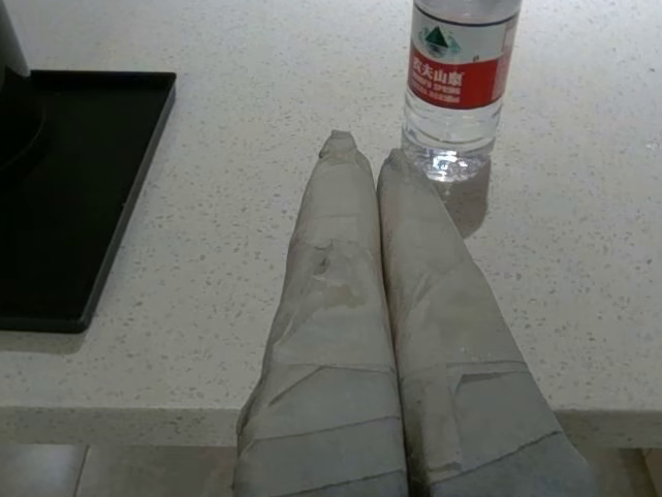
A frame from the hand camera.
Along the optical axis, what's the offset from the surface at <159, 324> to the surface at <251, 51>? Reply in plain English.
By about 18.4 centimetres.
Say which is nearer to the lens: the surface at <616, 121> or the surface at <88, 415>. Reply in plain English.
The surface at <88, 415> is nearer the lens.
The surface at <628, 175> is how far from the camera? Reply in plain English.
44.9 centimetres.
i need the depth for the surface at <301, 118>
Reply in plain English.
49.1 centimetres from the camera.
